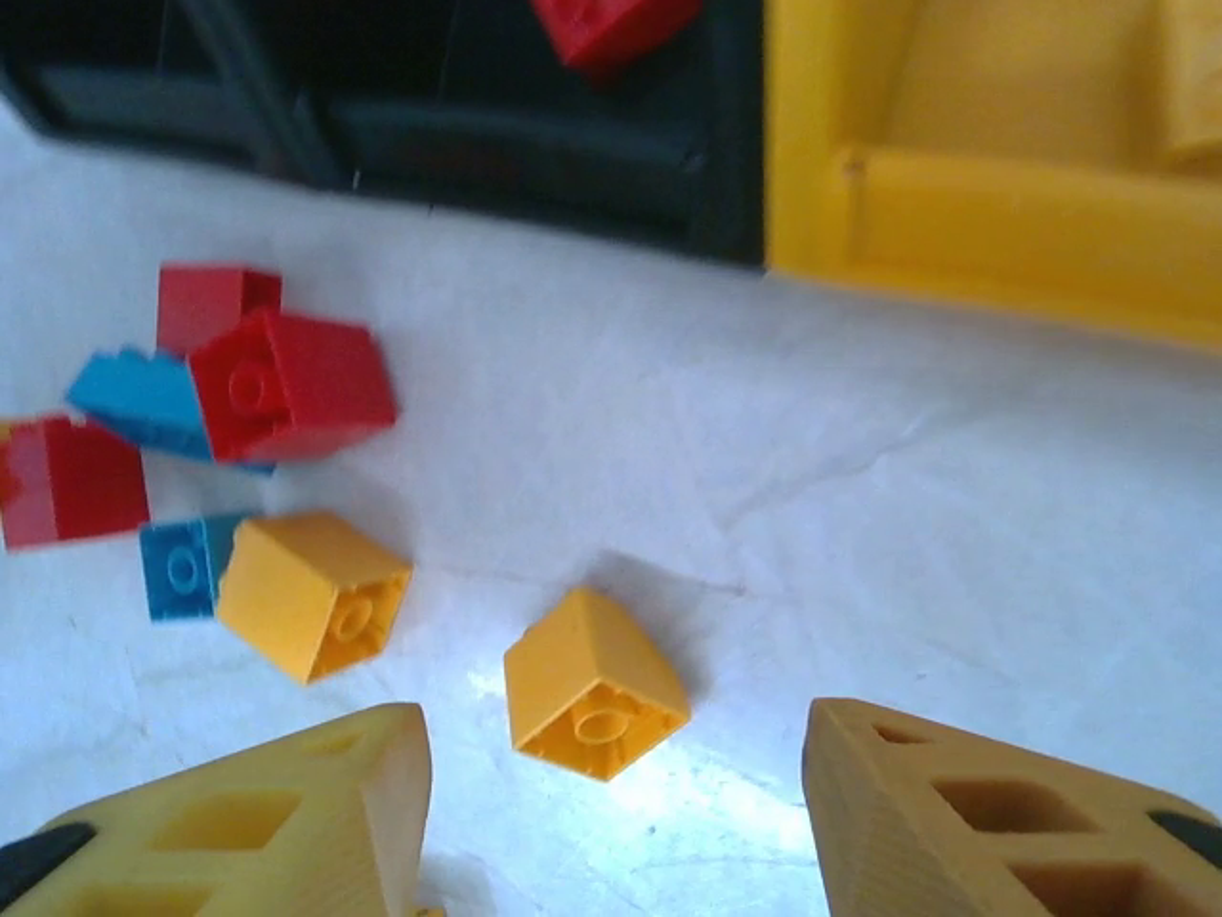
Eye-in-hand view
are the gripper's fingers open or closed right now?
they're open, with a gap between them.

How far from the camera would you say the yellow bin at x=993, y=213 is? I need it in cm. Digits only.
12.1

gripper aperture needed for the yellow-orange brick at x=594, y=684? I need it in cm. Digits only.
4.2

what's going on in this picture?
a gripper is held over a pale surface scattered with red, blue and yellow toy bricks, with a black container and a yellow one along the top.

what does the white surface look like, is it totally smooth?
no, it has creases and wrinkles

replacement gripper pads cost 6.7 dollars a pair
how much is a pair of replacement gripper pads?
a pair costs 6.7 dollars.

